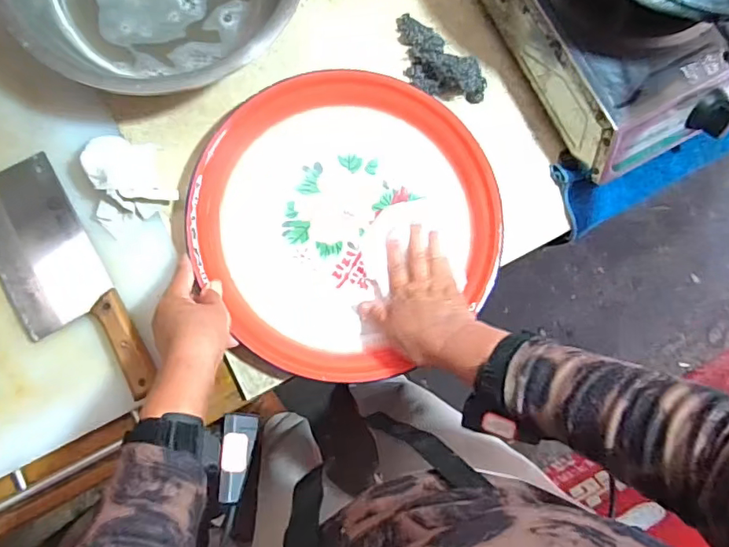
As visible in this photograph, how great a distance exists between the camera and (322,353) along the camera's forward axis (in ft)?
1.838

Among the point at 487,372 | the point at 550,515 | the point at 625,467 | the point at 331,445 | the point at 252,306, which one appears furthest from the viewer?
the point at 331,445

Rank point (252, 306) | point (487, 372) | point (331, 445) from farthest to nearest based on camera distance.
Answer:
1. point (331, 445)
2. point (252, 306)
3. point (487, 372)

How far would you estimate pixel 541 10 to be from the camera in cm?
55.1

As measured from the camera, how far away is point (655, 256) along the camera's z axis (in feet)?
4.928

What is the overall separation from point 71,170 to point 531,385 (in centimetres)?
52.1

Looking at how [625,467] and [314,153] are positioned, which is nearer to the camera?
[625,467]

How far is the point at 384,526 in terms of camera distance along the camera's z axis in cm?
33.0

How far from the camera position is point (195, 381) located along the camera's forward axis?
0.427 m

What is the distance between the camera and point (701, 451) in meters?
0.334

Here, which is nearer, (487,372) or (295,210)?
(487,372)

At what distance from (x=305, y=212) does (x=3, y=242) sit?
1.087 feet

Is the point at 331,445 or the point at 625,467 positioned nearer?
the point at 625,467

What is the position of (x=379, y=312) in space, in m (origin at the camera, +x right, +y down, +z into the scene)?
(0.015, 0.041, 0.557)

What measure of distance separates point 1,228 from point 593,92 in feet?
2.151

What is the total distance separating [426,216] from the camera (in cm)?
60.6

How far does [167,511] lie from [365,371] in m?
0.247

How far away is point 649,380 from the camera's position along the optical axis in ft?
1.227

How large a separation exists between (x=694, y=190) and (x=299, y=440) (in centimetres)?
127.1

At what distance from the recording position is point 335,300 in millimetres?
587

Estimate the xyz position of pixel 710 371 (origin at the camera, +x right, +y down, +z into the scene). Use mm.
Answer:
(929, 261, 1445)

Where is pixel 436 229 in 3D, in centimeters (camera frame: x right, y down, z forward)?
(8.4, -5.2, 60.8)

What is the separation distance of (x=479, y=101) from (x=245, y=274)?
354 mm
